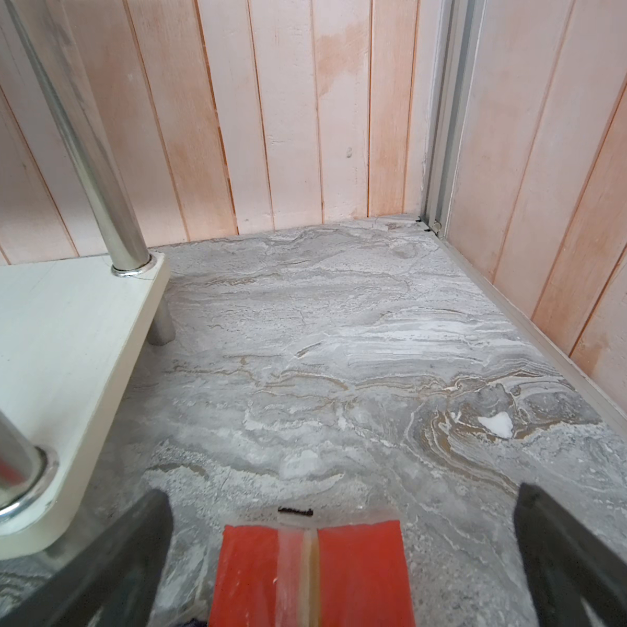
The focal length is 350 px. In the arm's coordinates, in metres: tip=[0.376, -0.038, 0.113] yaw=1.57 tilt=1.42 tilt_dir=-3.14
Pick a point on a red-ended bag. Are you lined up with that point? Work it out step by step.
Red-ended bag: at (312, 576)
Where the gripper would land if lowered straight down: (352, 621)
Gap right in the picture ≈ -0.017 m
Gap up in the picture ≈ 0.015 m
Picture right, in the arm's axes = (cos(yaw), sin(yaw)) = (cos(1.57), sin(1.57)) = (0.001, 1.000)
Picture up, in the arm's axes = (-sin(yaw), cos(yaw)) = (-1.000, 0.001)
Move = gap right × picture right + gap up × picture up = -0.017 × (0.001, 1.000) + 0.015 × (-1.000, 0.001) = (-0.015, -0.017) m
Target = tip + move = (0.376, -0.038) + (-0.015, -0.017) = (0.361, -0.055) m
Length of the move = √((-0.015)² + (-0.017)²) = 0.023 m
Lined up (within 0.02 m)? 0.023 ≥ 0.02, so no
